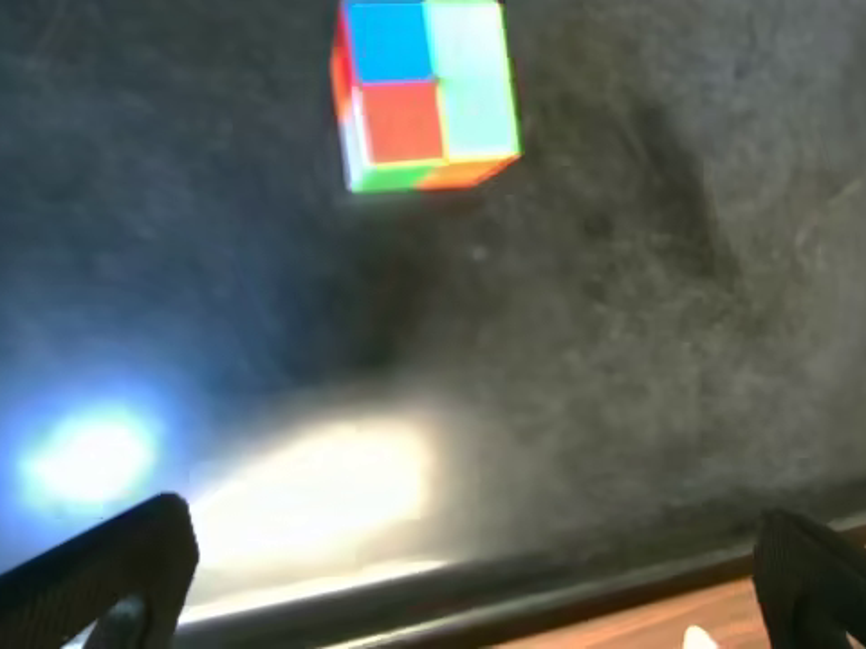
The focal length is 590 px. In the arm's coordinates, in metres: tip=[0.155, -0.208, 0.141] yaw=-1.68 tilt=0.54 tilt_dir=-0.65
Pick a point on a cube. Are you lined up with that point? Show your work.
Cube: at (424, 94)
Where the gripper would land: (374, 404)
Error right in the image ≈ 0.008 m
Error up in the image ≈ 0.103 m
Image right, in the arm's axes = (cos(yaw), sin(yaw)) = (cos(-1.68), sin(-1.68)) = (-0.109, -0.994)
Image up, in the arm's axes = (-sin(yaw), cos(yaw)) = (0.994, -0.109)
Move = error right × image right + error up × image up = 0.008 × (-0.109, -0.994) + 0.103 × (0.994, -0.109) = (0.102, -0.019) m
Goal = tip + move = (0.155, -0.208) + (0.102, -0.019) = (0.257, -0.227) m
Length of the move = √(0.102² + (-0.019)²) = 0.104 m
Lined up (within 0.02 m)? 0.104 ≥ 0.02, so no
